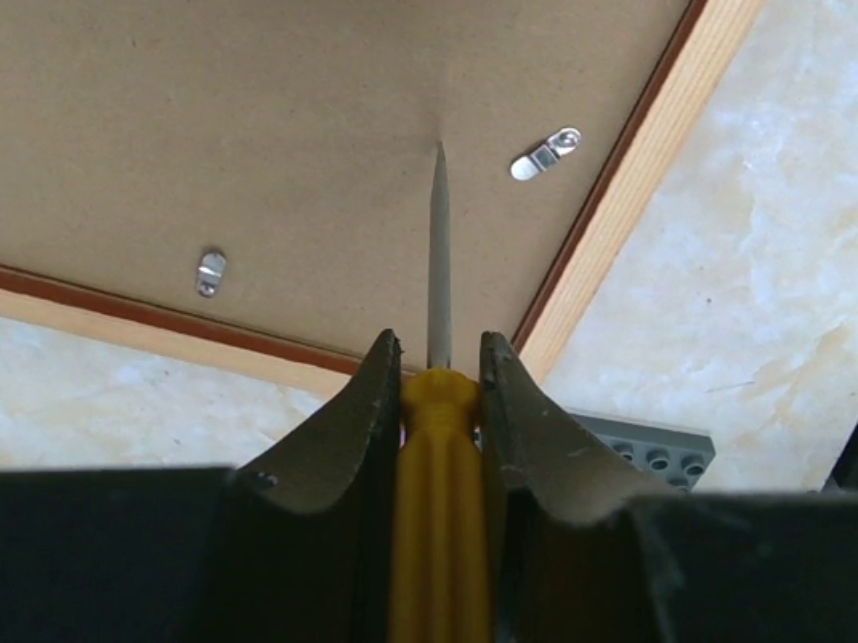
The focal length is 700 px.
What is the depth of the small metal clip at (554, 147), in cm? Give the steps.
Real span: about 2.5 cm
Edge pixels: (513, 177), (578, 131)
Span in the image = sqrt((578 - 513)^2 + (177 - 131)^2) = 80 px
Depth = focal length * real span / span in the image = 700 * 2.5 / 80 = 21.9 cm
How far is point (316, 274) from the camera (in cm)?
24.6
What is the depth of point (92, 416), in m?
0.31
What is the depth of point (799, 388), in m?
0.28
